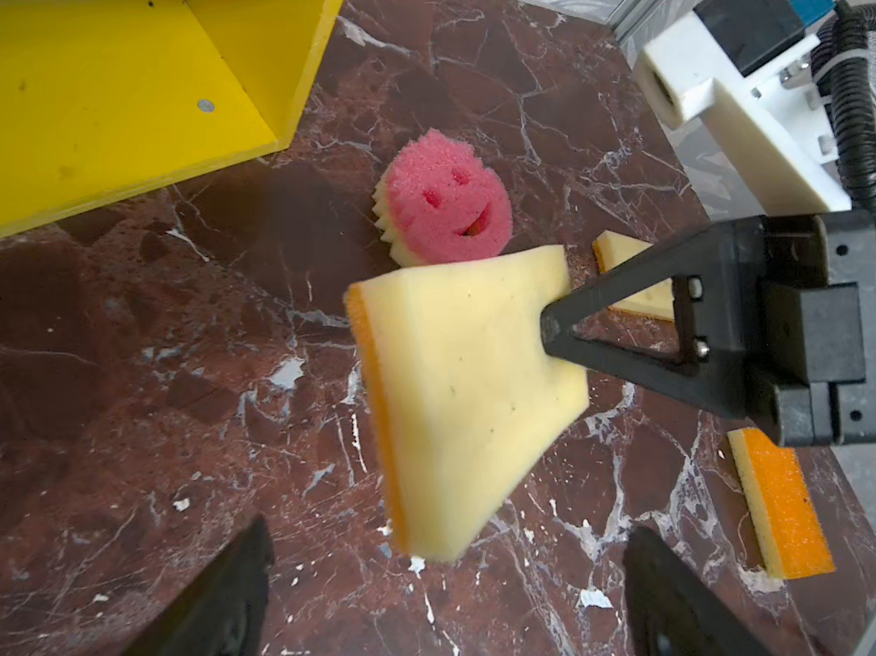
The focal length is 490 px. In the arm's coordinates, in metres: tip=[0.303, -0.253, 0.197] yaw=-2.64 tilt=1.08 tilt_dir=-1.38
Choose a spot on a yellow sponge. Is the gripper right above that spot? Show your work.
Yellow sponge: at (474, 400)
Going straight down, the gripper lands at: (247, 580)
Gap right in the picture ≈ 0.024 m
Gap up in the picture ≈ 0.040 m
Picture right, in the arm's axes = (cos(yaw), sin(yaw)) = (cos(-2.64), sin(-2.64)) = (-0.877, -0.481)
Picture up, in the arm's axes = (-sin(yaw), cos(yaw)) = (0.481, -0.877)
Move = gap right * picture right + gap up * picture up = 0.024 * (-0.877, -0.481) + 0.040 * (0.481, -0.877) = (-0.002, -0.047) m
Target = tip + move = (0.303, -0.253) + (-0.002, -0.047) = (0.301, -0.300) m
Distance to move = sqrt((-0.002)^2 + (-0.047)^2) = 0.047 m
Lined up (within 0.02 m)? 0.047 >= 0.02, so no
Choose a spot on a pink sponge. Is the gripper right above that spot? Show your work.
Pink sponge: at (440, 196)
Going straight down, the gripper lands at: (247, 580)
Gap right in the picture ≈ 0.082 m
Gap up in the picture ≈ 0.222 m
Picture right, in the arm's axes = (cos(yaw), sin(yaw)) = (cos(-2.64), sin(-2.64)) = (-0.877, -0.481)
Picture up, in the arm's axes = (-sin(yaw), cos(yaw)) = (0.481, -0.877)
Move = gap right * picture right + gap up * picture up = 0.082 * (-0.877, -0.481) + 0.222 * (0.481, -0.877) = (0.035, -0.234) m
Target = tip + move = (0.303, -0.253) + (0.035, -0.234) = (0.338, -0.487) m
Distance to move = sqrt(0.035^2 + (-0.234)^2) = 0.237 m
Lined up (within 0.02 m)? 0.237 >= 0.02, so no
